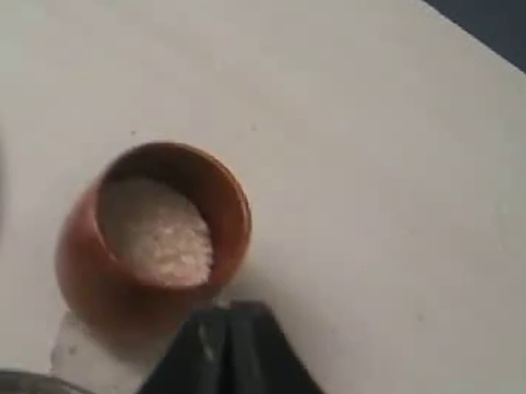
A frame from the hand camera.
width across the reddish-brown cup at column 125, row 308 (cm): 8.6
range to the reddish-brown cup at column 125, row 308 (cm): 29.0
